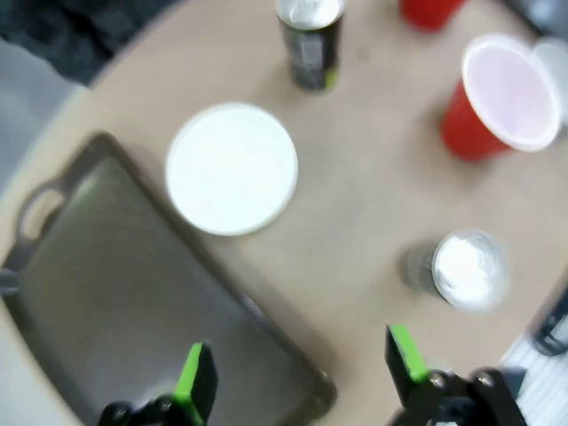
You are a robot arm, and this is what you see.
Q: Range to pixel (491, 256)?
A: 17.9 cm
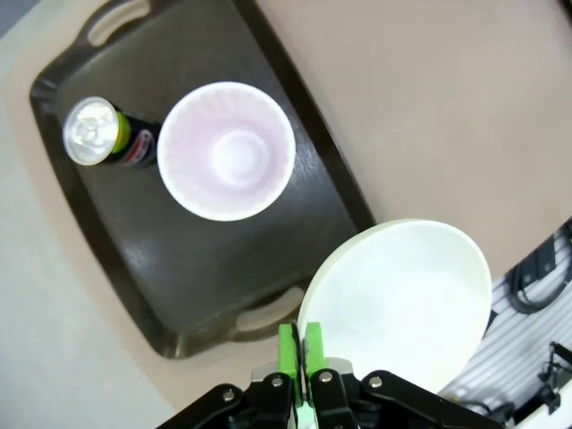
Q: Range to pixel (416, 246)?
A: 16.3 cm
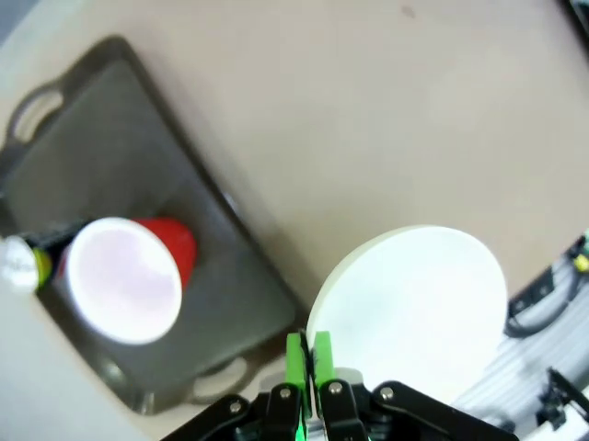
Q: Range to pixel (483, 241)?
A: 33.6 cm
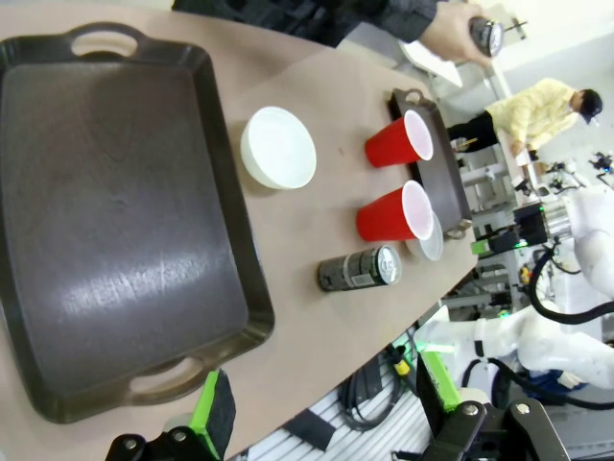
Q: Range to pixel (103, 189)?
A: 30.9 cm
